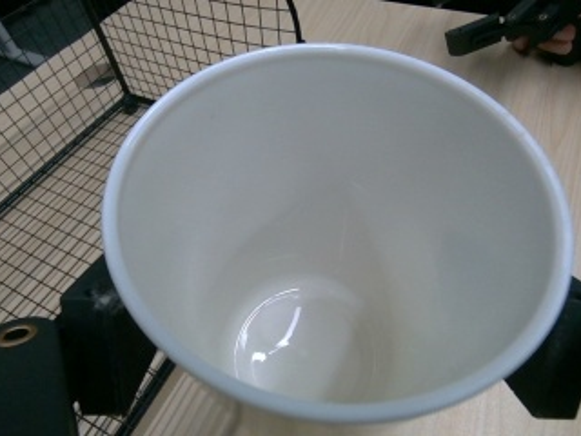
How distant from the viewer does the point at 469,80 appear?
381 millimetres

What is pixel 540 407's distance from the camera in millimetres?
72

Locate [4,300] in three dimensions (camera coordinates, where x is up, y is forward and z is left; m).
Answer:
(-0.057, 0.260, 0.196)

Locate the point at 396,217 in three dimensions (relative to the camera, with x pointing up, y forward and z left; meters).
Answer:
(0.000, 0.092, -0.024)

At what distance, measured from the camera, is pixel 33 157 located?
0.352 meters

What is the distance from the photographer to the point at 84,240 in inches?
11.40

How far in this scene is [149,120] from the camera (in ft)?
0.199

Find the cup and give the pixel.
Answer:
(336, 237)

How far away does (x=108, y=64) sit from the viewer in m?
0.442

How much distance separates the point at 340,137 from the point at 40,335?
0.067 m

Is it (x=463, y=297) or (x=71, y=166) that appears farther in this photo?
(x=71, y=166)

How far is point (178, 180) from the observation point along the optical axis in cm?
7.2

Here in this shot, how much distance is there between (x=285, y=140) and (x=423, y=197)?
31 mm

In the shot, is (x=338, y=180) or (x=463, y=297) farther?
(x=338, y=180)

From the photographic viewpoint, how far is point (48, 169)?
1.104ft

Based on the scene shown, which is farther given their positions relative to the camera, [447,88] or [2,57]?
[2,57]

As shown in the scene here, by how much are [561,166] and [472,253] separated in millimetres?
300
